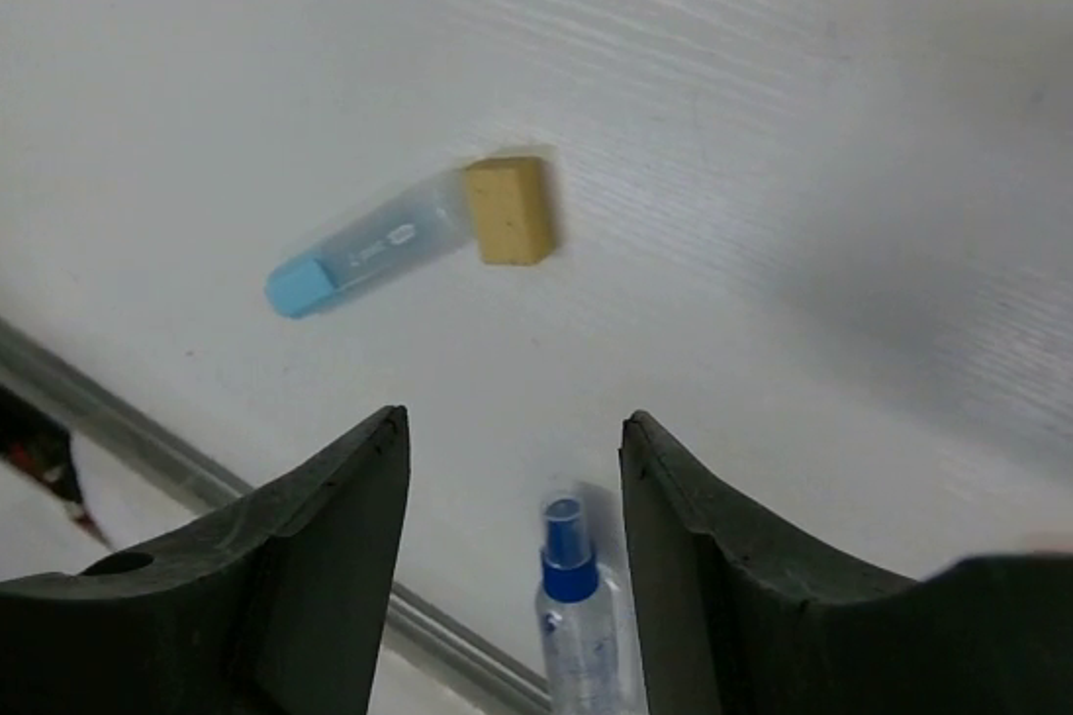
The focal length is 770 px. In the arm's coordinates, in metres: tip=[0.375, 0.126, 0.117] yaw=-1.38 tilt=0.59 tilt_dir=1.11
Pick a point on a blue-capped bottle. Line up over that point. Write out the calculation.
Blue-capped bottle: at (574, 596)
Going straight down, the gripper lands at: (687, 241)
Error right in the picture ≈ -0.025 m
Error up in the picture ≈ -0.147 m
Picture right, in the arm's axes = (cos(yaw), sin(yaw)) = (cos(-1.38), sin(-1.38)) = (0.190, -0.982)
Picture up, in the arm's axes = (-sin(yaw), cos(yaw)) = (0.982, 0.190)
Move = error right × picture right + error up × picture up = -0.025 × (0.190, -0.982) + (-0.147) × (0.982, 0.190) = (-0.149, -0.003) m
Target = tip + move = (0.375, 0.126) + (-0.149, -0.003) = (0.226, 0.123) m
Length of the move = √((-0.149)² + (-0.003)²) = 0.149 m
Lined up before moving (within 0.02 m)? 0.149 ≥ 0.02, so no
